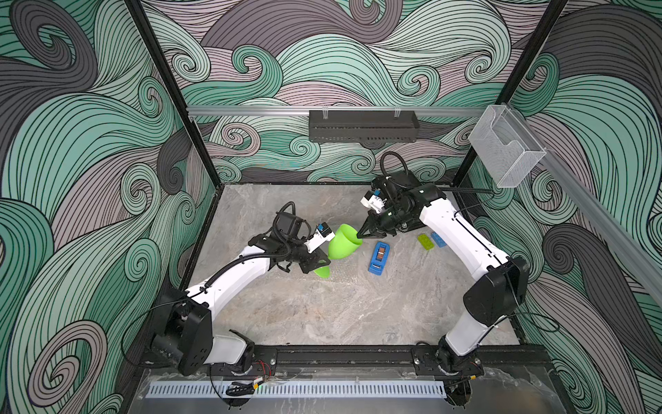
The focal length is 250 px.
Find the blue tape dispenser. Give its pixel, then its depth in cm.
(379, 256), 93.9 cm
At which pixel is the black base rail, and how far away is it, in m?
(255, 357), 0.751 m
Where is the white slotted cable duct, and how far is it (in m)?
(399, 388), 0.710 m
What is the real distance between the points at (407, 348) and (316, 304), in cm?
31.5
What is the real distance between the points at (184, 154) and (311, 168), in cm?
54.1
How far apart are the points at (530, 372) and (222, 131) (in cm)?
134.6
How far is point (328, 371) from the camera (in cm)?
73.5
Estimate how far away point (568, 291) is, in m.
0.71
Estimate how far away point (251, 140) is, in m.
1.11
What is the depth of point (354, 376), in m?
0.73
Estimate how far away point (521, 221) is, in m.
0.88
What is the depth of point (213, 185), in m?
1.25
